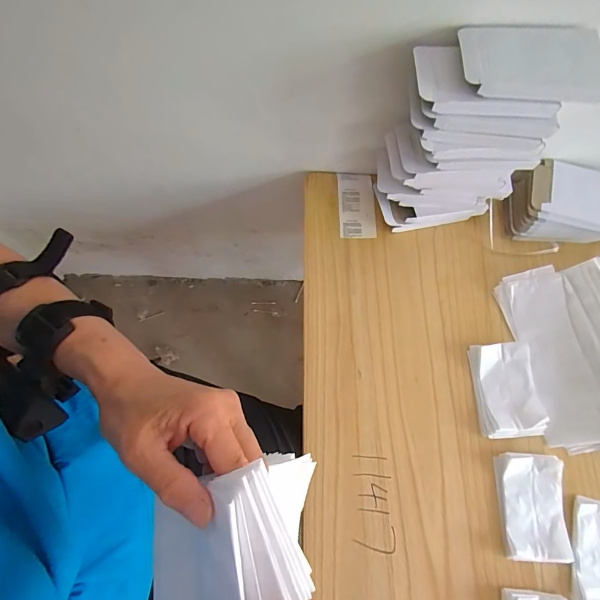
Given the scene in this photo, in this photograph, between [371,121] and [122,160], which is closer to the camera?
[371,121]

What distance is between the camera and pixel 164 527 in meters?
0.24

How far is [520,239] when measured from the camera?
0.60 metres

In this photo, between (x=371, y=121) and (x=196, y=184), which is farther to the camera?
(x=196, y=184)

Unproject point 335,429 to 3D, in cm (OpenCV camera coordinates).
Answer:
(5.1, 18.2, 52.1)

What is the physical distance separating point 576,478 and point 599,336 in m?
0.20

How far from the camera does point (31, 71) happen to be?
1.719 feet

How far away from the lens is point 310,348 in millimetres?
547

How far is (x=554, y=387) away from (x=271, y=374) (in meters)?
0.70

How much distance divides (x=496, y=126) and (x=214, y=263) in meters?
0.72

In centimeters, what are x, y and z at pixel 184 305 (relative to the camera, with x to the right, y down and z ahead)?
(-31.9, 1.5, 106.1)

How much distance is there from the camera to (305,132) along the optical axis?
1.873 feet

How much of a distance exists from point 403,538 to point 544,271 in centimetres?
43.3

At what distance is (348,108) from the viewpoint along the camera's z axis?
0.52 metres

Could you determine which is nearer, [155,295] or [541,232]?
[541,232]

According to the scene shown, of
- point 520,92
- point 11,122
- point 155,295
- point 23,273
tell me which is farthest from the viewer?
point 155,295

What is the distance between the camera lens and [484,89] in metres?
0.39

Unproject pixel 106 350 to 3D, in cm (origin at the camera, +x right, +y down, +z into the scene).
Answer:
(-13.4, 3.5, 26.7)

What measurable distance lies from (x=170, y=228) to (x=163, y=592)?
0.71m

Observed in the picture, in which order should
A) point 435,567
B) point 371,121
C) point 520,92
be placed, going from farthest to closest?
point 371,121 → point 435,567 → point 520,92

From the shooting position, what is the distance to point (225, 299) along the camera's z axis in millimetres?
1064

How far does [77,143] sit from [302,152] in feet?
1.19

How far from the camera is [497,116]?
409 mm
